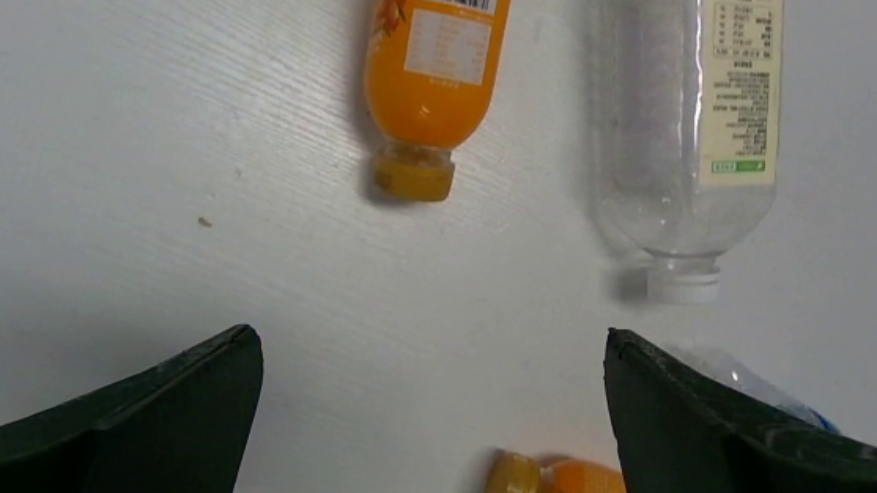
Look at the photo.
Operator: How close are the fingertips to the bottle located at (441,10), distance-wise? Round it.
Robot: 0.17 metres
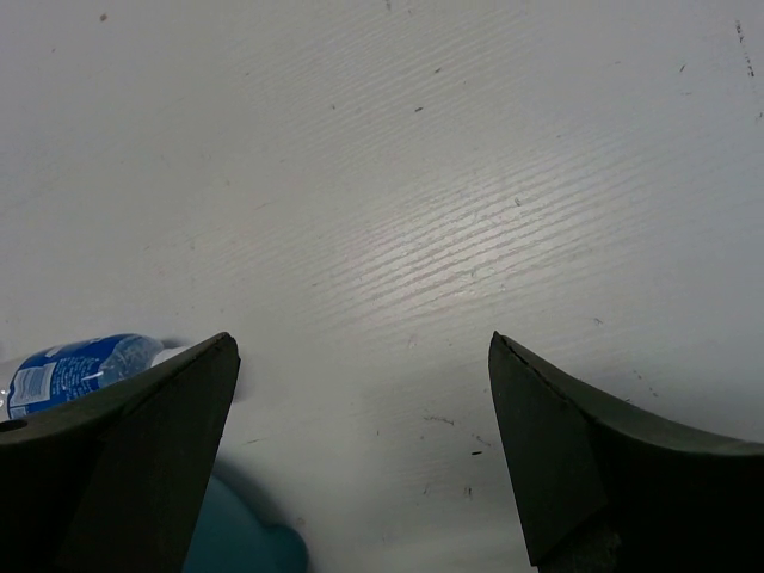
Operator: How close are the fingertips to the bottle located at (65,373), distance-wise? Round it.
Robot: 0.20 metres
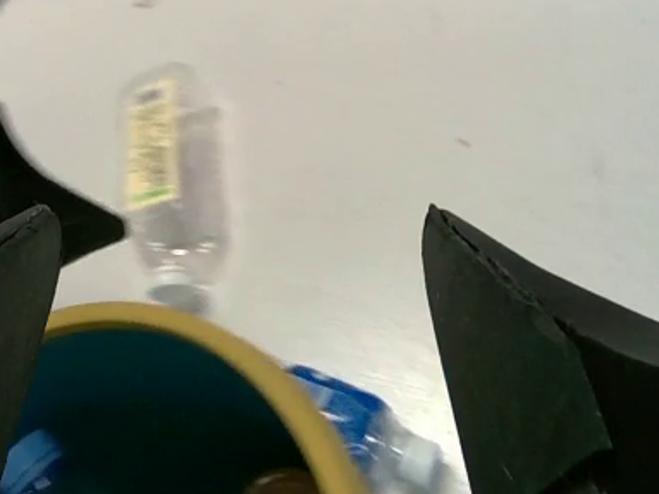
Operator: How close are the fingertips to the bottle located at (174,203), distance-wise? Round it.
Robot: 0.43 metres
